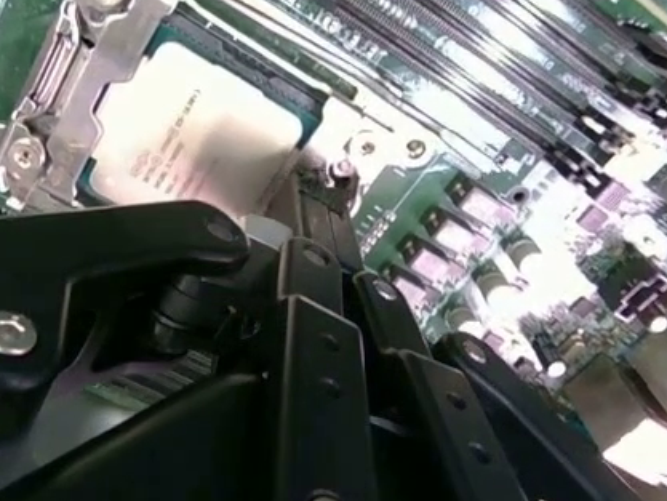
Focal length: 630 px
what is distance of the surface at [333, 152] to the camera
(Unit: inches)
About 6 inches.
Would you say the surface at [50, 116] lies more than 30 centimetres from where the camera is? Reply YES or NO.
NO.
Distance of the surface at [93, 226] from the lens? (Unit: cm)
About 9 centimetres.
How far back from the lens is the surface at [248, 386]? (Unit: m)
About 0.09 metres.
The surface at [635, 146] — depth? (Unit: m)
About 0.15 metres.
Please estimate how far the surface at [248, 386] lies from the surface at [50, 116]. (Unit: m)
About 0.09 metres.
